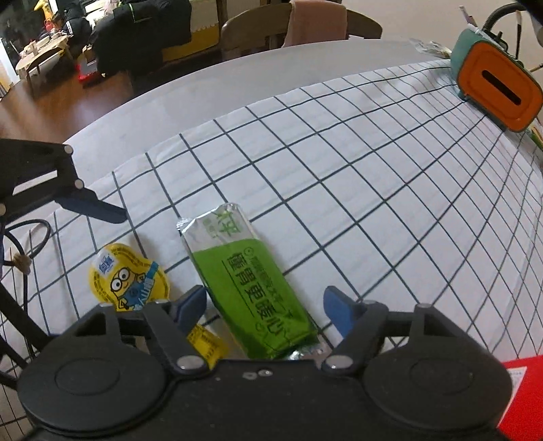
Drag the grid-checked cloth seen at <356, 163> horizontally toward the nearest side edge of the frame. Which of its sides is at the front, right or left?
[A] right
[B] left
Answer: A
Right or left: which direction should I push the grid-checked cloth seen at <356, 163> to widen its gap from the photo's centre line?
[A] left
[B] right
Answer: B
